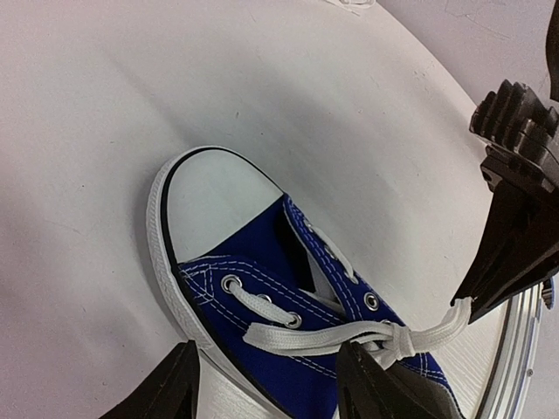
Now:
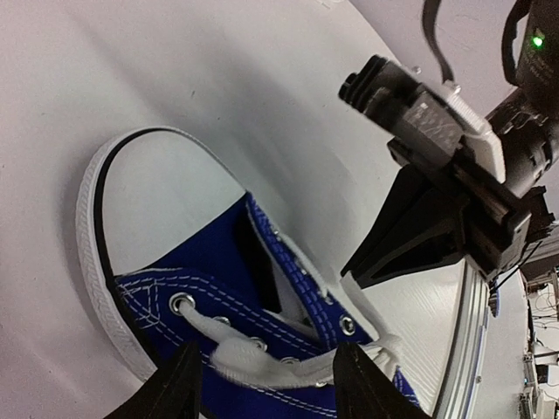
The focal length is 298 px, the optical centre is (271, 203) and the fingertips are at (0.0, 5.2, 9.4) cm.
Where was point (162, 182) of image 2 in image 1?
[213, 190]
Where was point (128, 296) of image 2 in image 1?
[189, 279]
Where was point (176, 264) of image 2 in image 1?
[226, 252]
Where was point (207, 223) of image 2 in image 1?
[250, 219]
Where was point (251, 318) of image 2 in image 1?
[288, 295]
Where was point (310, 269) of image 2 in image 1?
[338, 254]
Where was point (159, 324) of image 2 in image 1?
[213, 301]
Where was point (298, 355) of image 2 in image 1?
[328, 328]
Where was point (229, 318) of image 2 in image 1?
[270, 295]
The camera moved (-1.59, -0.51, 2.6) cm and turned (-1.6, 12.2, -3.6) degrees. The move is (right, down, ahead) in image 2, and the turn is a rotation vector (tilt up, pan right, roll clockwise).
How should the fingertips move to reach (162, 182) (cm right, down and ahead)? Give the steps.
Match in image 1: (213, 190)
Lens distortion: too large to triangulate
Estimated depth ~ 10.6 cm
Right of the camera ~ -4.1 cm
Down from the camera ~ -0.8 cm
Offset = (right, down, depth) - fingertips = (-4.1, -0.8, 10.6) - (0.0, 5.2, 9.4) = (-4.1, -6.0, 1.2) cm
Between the fingers? no
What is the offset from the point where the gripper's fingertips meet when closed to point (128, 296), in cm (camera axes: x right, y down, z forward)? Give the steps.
Match in image 1: (189, 279)
Lens distortion: too large to triangulate
Estimated depth ~ 9.3 cm
Right of the camera ~ -5.1 cm
Down from the camera ~ 3.3 cm
Offset = (right, down, depth) - fingertips = (-5.1, 3.3, 9.3) - (0.0, 5.2, 9.4) = (-5.1, -1.9, -0.1) cm
Between the fingers? no
